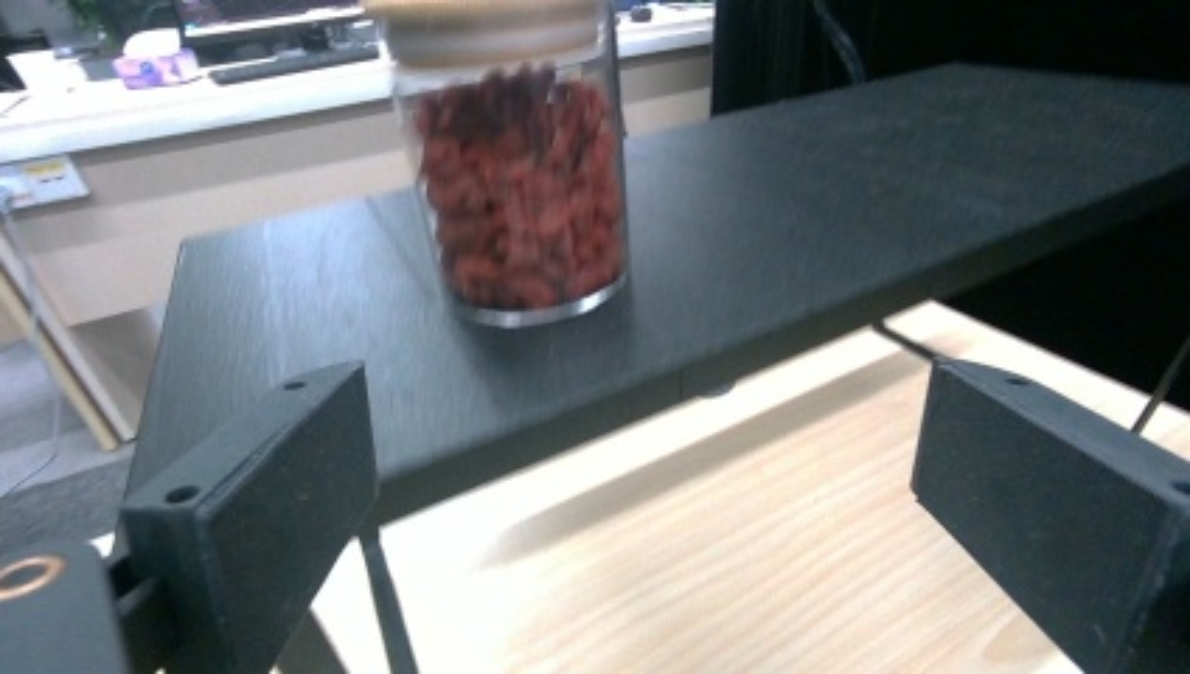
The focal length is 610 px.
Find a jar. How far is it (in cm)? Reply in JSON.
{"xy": [506, 94], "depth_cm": 15.7}
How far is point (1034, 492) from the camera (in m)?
0.07
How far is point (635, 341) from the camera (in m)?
0.17
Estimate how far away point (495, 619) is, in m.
0.34
